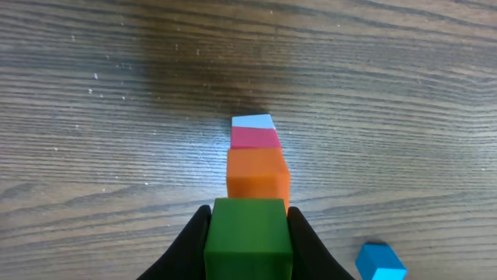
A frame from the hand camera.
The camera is 0.166 metres above the table.
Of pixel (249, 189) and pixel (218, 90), pixel (218, 90) is lower.
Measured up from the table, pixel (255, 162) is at 0.061 metres.
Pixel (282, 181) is 0.073 metres above the table.
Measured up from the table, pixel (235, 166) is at 0.063 metres.
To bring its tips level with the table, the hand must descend 0.086 metres.
